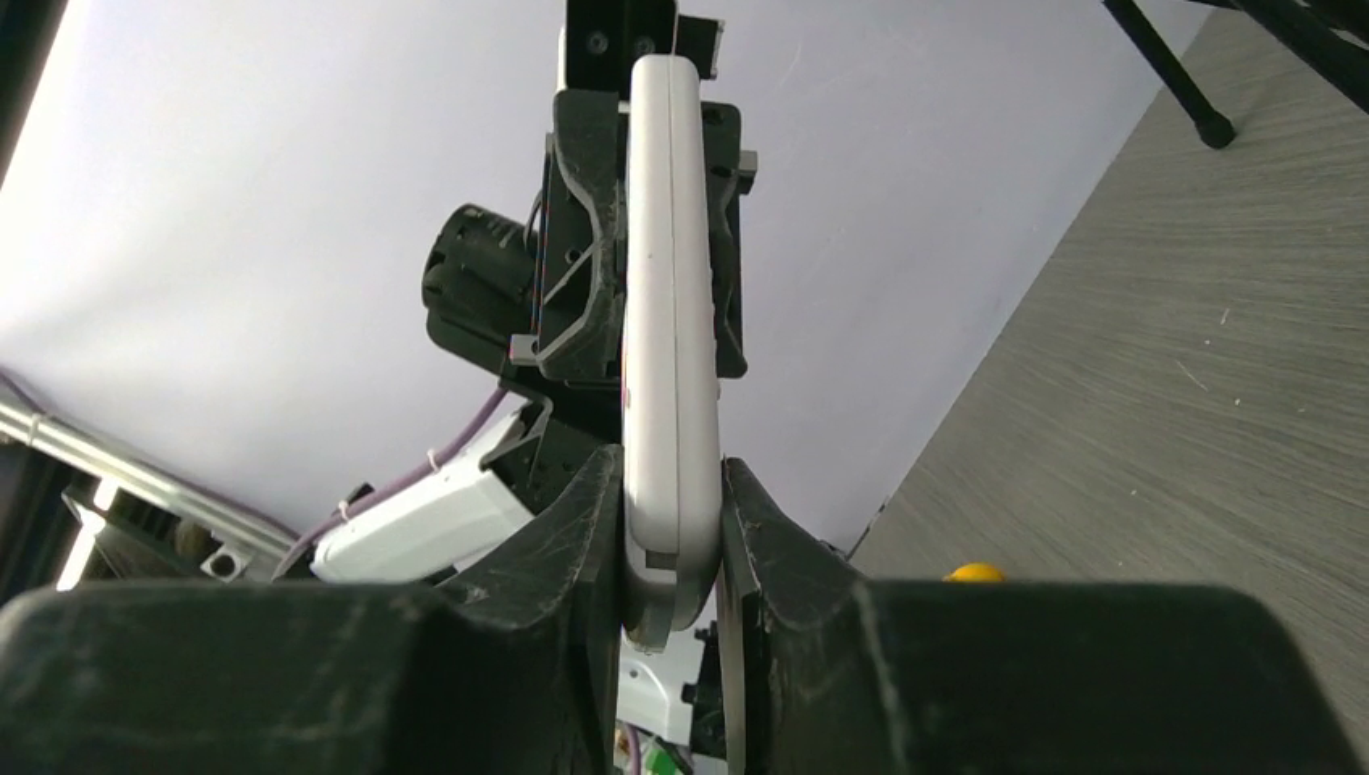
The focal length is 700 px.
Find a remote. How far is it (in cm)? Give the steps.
Location: (669, 325)
Endpoints: (621, 352), (716, 350)
Apparent span = sqrt((716 - 621)**2 + (352 - 350)**2) = 95 px
Actual span ~ 1.8 cm
Distance from the camera = focal length * actual span / apparent span = 700 * 1.8 / 95 = 13.3 cm
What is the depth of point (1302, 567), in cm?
30.1
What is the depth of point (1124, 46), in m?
0.676
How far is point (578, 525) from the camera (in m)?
0.100
